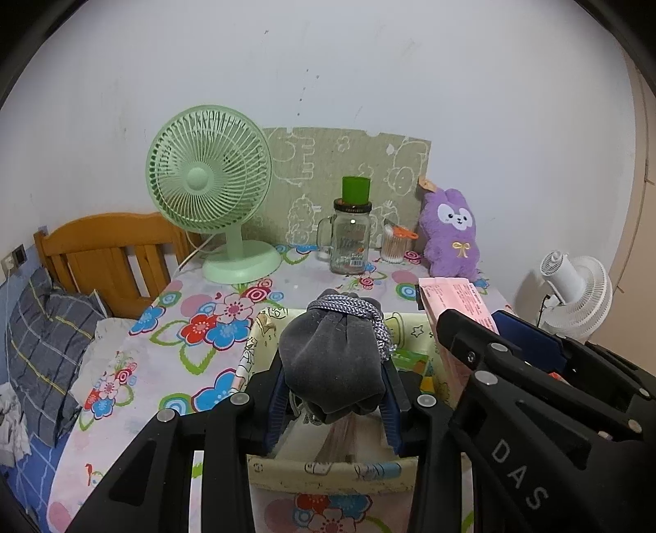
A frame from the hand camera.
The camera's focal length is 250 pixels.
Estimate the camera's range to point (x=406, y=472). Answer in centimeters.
12.0 cm

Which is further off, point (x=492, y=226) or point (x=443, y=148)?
Point (x=492, y=226)

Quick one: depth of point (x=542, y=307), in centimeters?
55.0 cm

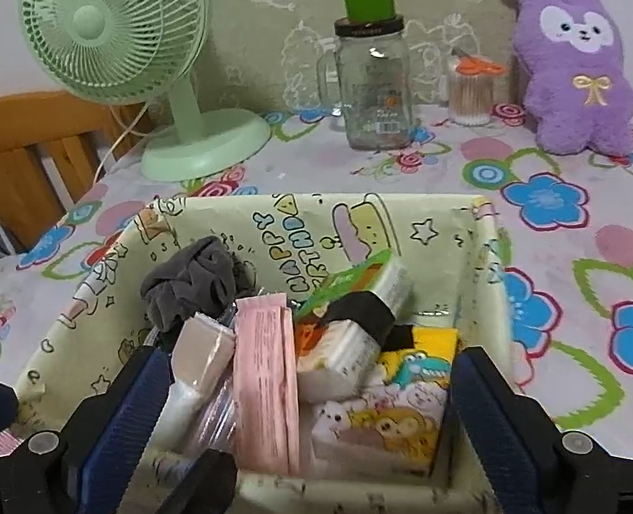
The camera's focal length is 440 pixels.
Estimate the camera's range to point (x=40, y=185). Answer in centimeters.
76.5 cm

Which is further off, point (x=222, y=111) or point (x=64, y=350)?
Point (x=222, y=111)

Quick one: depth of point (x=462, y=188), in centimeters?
38.6 cm

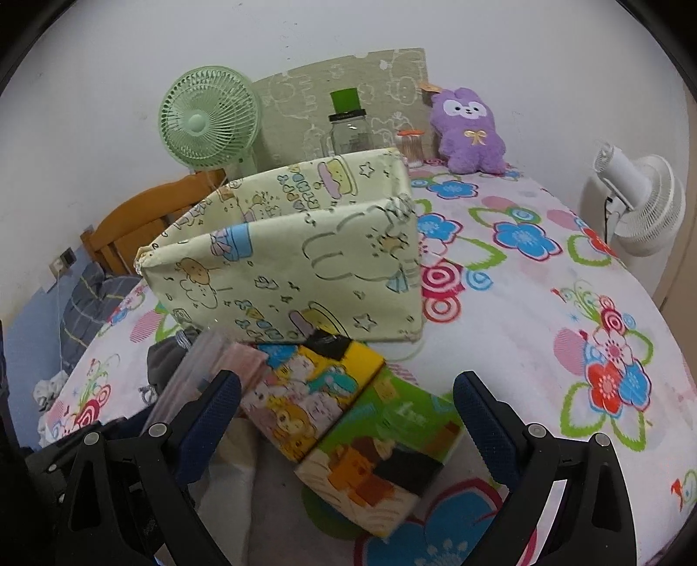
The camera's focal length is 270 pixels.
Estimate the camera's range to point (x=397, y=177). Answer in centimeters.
14.5 cm

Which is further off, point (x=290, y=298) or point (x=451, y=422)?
Point (x=290, y=298)

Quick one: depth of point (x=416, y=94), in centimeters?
45.5 cm

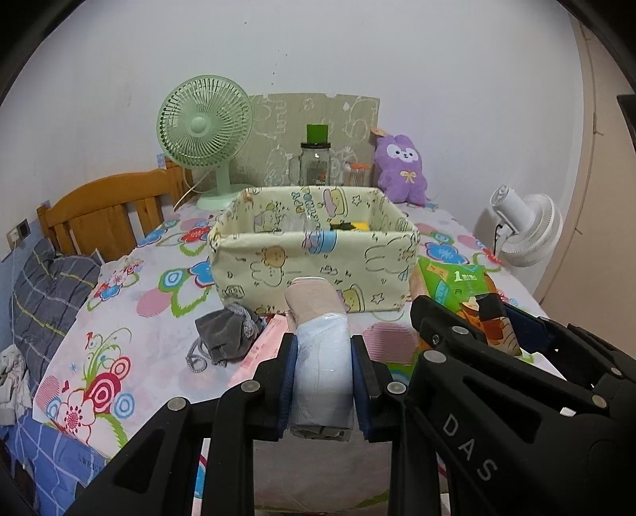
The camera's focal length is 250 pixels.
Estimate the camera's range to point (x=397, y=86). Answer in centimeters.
51.8 cm

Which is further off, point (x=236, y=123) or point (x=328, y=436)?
Point (x=236, y=123)

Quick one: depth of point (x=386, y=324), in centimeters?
25.0 cm

